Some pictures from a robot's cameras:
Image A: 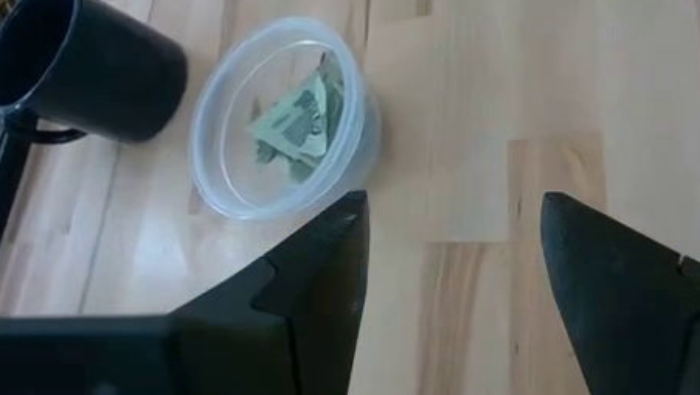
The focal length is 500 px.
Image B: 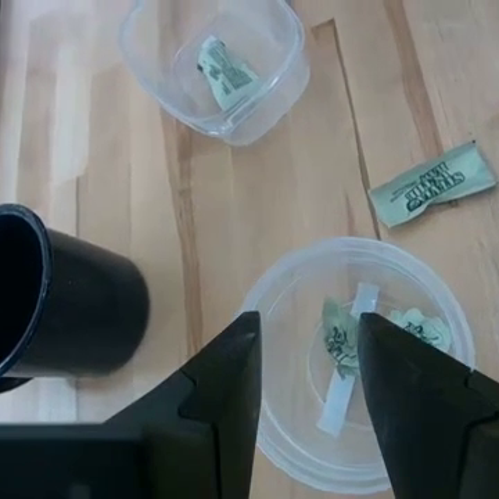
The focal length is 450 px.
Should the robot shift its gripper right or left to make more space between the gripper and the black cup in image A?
Right.
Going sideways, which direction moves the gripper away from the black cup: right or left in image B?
Right.
